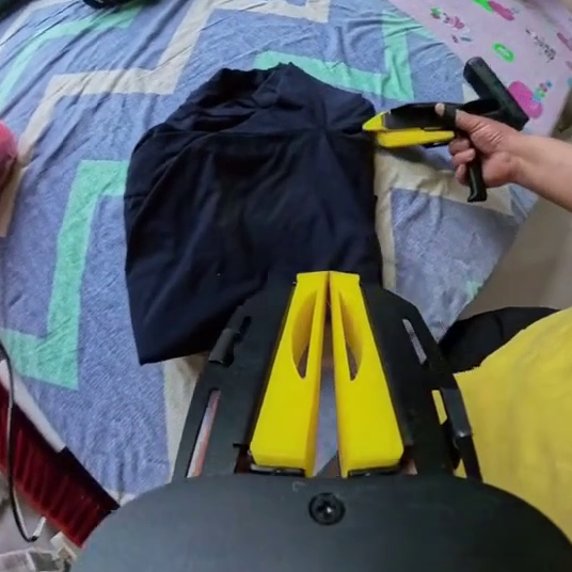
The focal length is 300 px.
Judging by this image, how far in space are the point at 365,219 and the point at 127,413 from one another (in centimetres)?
36.0

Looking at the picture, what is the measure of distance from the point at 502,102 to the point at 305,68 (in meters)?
0.298

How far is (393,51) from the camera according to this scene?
42.7cm

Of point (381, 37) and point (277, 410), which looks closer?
point (277, 410)

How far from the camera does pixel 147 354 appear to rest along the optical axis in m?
0.270

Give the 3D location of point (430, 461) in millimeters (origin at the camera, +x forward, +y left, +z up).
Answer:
(56, -31, -41)

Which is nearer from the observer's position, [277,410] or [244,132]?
[277,410]

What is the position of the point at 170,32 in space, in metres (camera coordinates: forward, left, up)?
(0.400, 0.226, 0.434)

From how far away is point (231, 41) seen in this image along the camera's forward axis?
15.86 inches

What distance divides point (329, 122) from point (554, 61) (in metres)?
1.046

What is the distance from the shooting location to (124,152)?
360 millimetres

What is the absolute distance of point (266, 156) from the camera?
328 mm

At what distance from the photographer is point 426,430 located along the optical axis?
0.063 meters

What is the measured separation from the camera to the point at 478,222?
0.384 meters

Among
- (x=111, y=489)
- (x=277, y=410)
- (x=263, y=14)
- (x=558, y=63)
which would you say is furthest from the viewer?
(x=558, y=63)

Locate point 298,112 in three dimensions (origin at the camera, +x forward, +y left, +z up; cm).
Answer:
(35.3, -0.9, 22.4)

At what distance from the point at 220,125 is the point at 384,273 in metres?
0.275

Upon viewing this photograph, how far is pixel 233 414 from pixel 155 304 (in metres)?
0.232

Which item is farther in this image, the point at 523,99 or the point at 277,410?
the point at 523,99

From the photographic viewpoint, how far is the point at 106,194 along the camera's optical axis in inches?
13.78

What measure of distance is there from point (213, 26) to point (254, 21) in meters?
0.072

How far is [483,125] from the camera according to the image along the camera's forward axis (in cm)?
27.1

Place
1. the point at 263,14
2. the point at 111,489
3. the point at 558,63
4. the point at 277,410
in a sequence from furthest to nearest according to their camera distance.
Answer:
the point at 558,63, the point at 263,14, the point at 111,489, the point at 277,410
